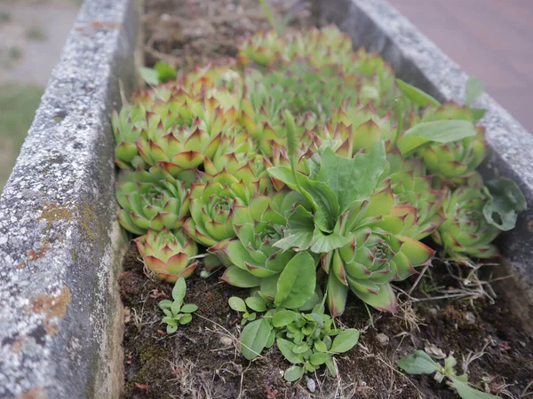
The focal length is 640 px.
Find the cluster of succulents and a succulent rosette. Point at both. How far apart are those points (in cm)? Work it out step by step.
Cluster of succulents: at (304, 172), depth ≈ 49.5 cm
Succulent rosette: at (374, 253), depth ≈ 46.9 cm
Difference in the image plane ≈ 7.9 cm
Depth difference = 49.5 - 46.9 = 2.6 cm
Straight-line distance = √(difference in the image plane² + depth difference²) = √(7.9² + 2.6²) = 8.3 cm
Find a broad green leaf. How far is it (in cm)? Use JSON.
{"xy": [434, 134], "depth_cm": 52.1}
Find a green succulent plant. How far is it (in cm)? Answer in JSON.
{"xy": [257, 241], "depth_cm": 48.2}
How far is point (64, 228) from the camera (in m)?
0.442
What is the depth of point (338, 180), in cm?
47.2
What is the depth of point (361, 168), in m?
0.468
